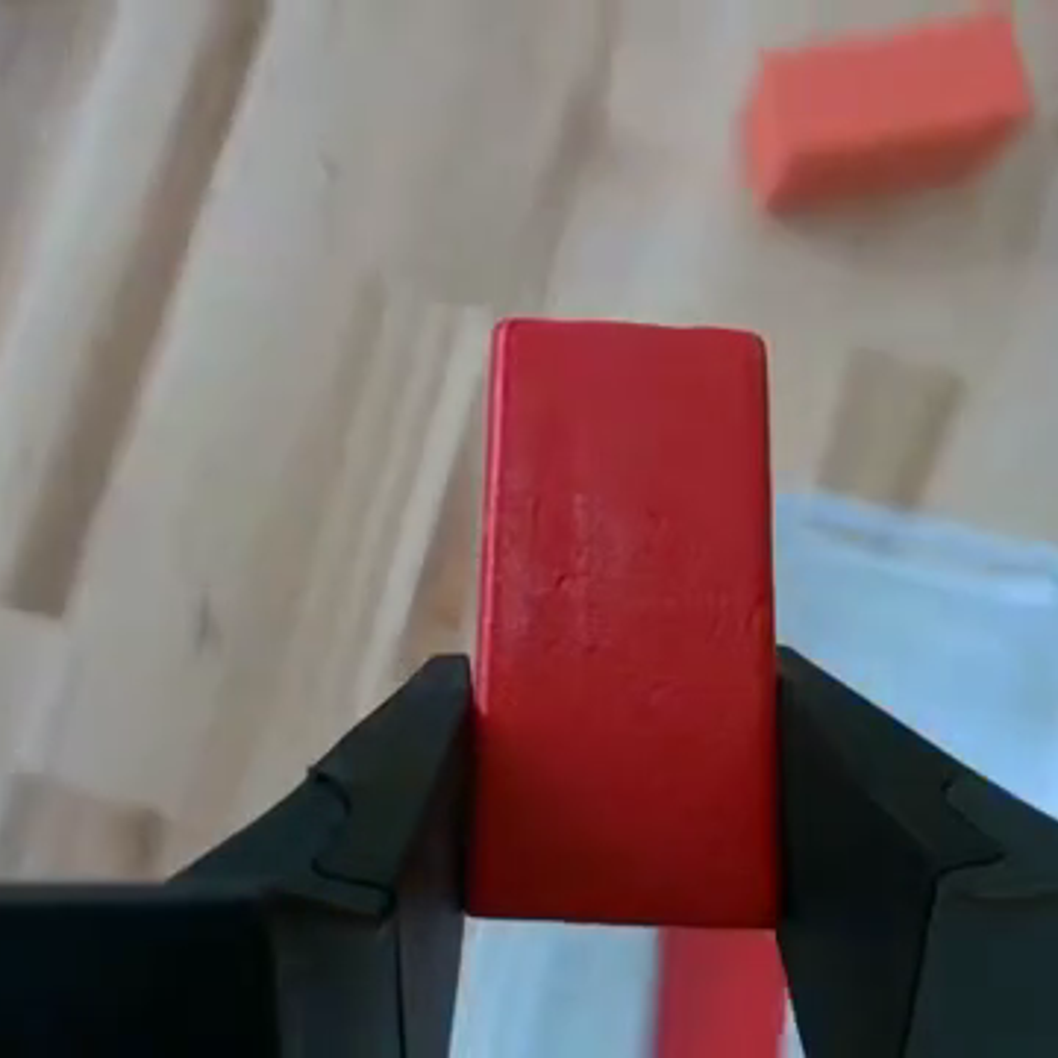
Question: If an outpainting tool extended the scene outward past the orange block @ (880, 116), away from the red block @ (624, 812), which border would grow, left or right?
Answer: Right

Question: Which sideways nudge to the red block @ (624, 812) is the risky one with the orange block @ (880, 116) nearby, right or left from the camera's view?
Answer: Right

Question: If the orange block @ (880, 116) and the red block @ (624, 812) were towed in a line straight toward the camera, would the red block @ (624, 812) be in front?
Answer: Yes

